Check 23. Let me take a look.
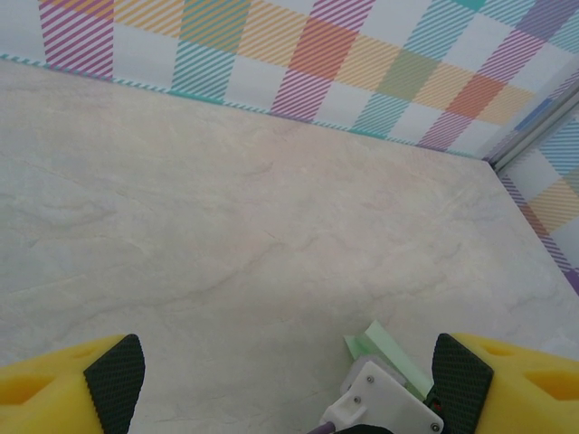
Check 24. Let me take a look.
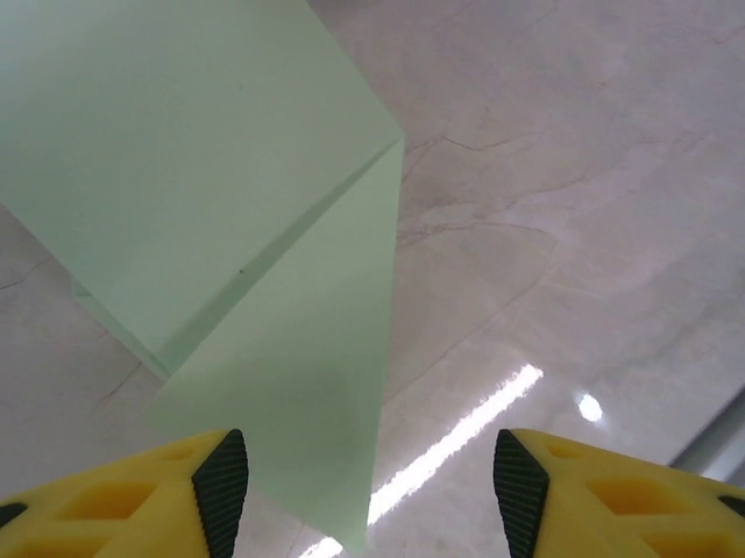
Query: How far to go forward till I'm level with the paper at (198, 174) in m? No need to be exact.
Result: Approx. 0.05 meters.
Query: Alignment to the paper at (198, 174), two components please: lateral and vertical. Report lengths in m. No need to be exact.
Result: Needs 0.05 meters left and 0.04 meters up to point at the paper at (198, 174).
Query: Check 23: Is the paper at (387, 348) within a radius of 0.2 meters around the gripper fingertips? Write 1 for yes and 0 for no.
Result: 0
